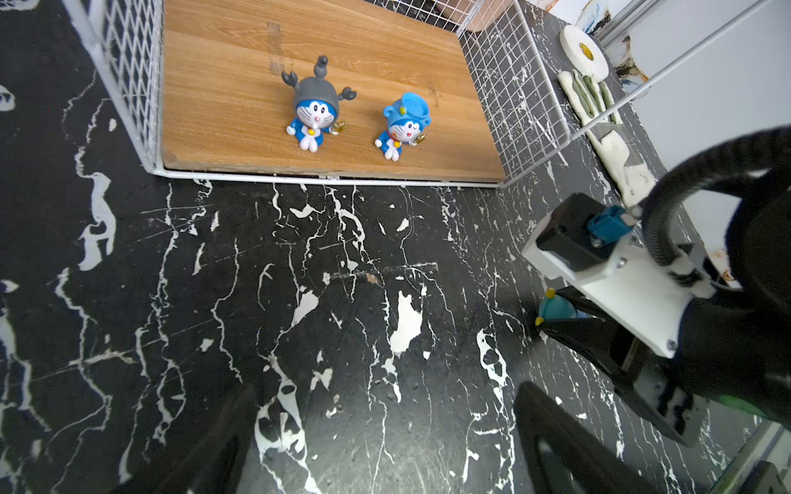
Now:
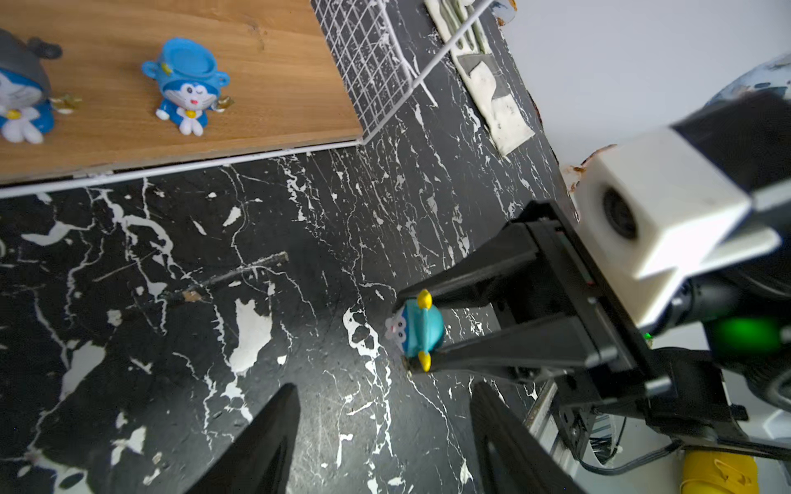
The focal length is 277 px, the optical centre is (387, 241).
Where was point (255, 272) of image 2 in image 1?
[414, 273]
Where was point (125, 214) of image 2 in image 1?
[341, 207]
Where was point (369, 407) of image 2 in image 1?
[495, 434]
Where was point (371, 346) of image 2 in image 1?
[499, 373]
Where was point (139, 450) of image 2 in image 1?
[326, 386]
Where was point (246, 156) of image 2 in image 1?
[417, 182]
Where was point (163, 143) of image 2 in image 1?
[373, 162]
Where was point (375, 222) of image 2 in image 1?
[509, 258]
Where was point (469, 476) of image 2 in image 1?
out of view
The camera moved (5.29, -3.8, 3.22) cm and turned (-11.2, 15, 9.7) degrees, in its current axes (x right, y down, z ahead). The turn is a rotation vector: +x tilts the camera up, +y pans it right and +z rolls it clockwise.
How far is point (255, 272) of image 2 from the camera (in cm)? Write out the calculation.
Same point in image 1: (414, 273)
Lens distortion: small
Corrected for the turn = (414, 273) rotated by (11.2, -15, -9.7) degrees = (342, 220)
Parallax in x = 342 − 255 = 87 px
Pixels from centre = 342 − 387 = -45 px
Depth = (focal length × move right − pixels from centre × move ahead) / parallax = (277 × 5.29 − (-45) × 3.22) / 87 = (1465.33 − (-144.9)) / 87 = 1610.23 / 87 = 18.5 cm
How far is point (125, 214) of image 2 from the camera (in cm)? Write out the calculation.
Same point in image 1: (341, 207)
Lens distortion: small
Corrected for the turn = (341, 207) rotated by (11.2, -15, -9.7) degrees = (246, 160)
Parallax in x = 246 − 125 = 121 px
Pixels from centre = 246 − 387 = -141 px
Depth = (focal length × move right − pixels from centre × move ahead) / parallax = (277 × 5.29 − (-141) × 3.22) / 121 = (1465.33 − (-454.02)) / 121 = 1919.35 / 121 = 15.9 cm
